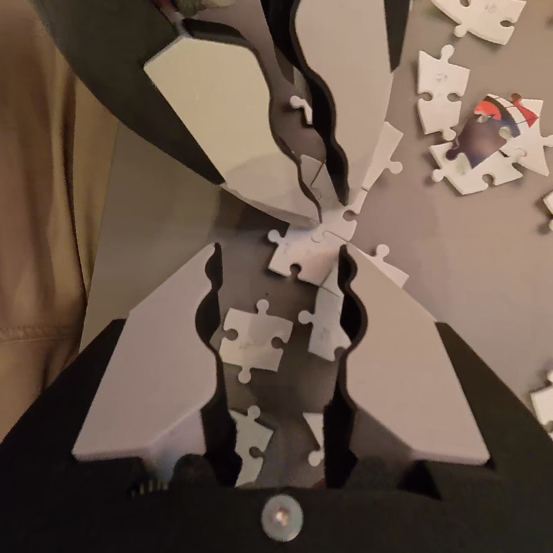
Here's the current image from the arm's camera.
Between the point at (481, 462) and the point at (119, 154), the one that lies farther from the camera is the point at (119, 154).
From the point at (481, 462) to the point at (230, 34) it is 11.3 cm.
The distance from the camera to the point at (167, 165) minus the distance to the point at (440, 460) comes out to 11.2 cm.
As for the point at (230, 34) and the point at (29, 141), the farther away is the point at (29, 141).
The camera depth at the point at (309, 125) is 16.9 cm.
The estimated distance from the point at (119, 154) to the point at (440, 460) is 18.2 cm.
